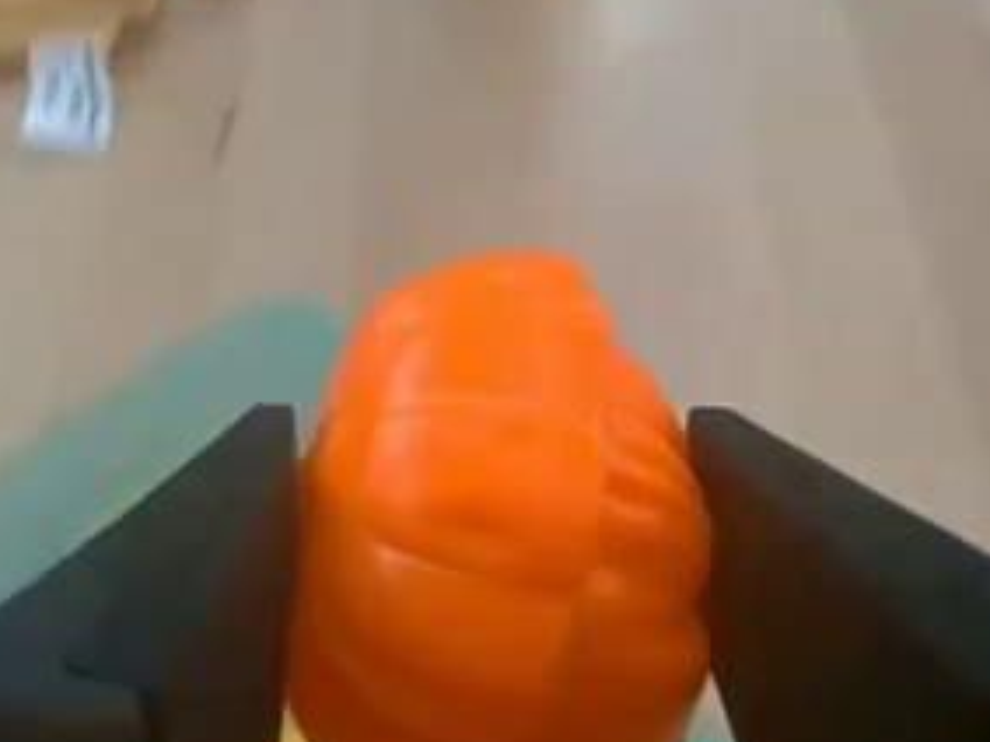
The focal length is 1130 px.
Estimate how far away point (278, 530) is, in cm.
9.2
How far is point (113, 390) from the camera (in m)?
0.364
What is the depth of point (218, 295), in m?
0.381
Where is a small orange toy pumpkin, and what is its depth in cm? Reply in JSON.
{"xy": [501, 649], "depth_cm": 8.8}
